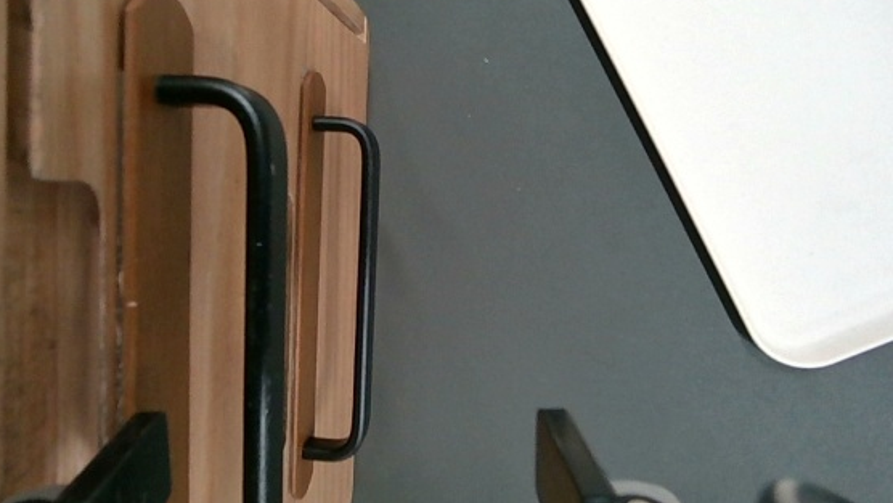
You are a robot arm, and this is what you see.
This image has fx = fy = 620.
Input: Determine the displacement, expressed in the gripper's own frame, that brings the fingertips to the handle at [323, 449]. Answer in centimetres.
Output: left by 2.2cm, down by 8.6cm and forward by 14.3cm
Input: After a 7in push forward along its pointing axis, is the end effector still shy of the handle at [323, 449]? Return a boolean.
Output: false
